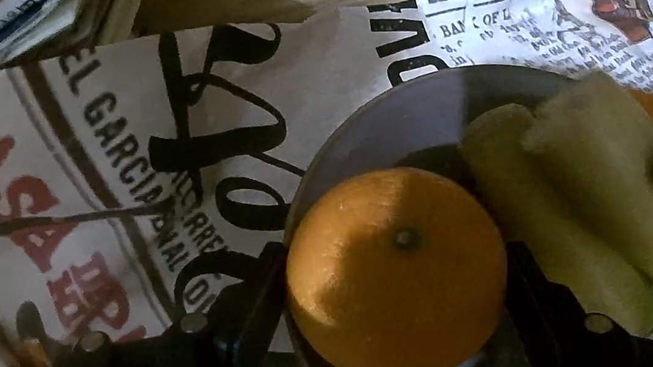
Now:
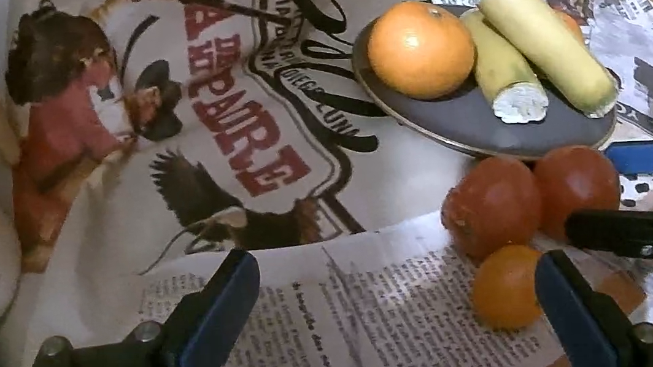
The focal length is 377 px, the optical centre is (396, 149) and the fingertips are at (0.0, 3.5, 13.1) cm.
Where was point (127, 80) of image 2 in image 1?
[7, 332]
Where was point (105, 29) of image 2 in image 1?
out of view
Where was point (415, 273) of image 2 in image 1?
out of view
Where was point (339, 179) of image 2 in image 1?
out of view
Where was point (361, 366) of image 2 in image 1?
out of view
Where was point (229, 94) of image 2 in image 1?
[127, 331]
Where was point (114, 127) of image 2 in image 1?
out of view
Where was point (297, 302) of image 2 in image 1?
out of view
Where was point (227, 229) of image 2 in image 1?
out of view
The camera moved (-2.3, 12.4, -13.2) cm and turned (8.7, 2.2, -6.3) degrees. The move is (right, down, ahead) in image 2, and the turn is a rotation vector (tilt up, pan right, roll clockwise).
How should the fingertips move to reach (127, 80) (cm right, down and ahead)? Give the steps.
Same point in image 1: (7, 332)
Lens distortion: too large to triangulate
Estimated depth ≈ 19.9 cm
Right of the camera ≈ -17.8 cm
Down from the camera ≈ -4.6 cm
From the fingertips = (right, down, depth) - fingertips = (-17.8, -4.6, 19.9) - (0.0, 3.5, 13.1) = (-17.8, -8.1, 6.8) cm
If I closed now, would that point be between the fingertips? no
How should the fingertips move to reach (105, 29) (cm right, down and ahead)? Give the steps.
Same point in image 1: out of view, so can't triangulate
Estimated depth ≈ 17.7 cm
Right of the camera ≈ -18.5 cm
Down from the camera ≈ -7.7 cm
From the fingertips = (right, down, depth) - fingertips = (-18.5, -7.7, 17.7) - (0.0, 3.5, 13.1) = (-18.5, -11.2, 4.6) cm
If I closed now, would that point be between the fingertips? no
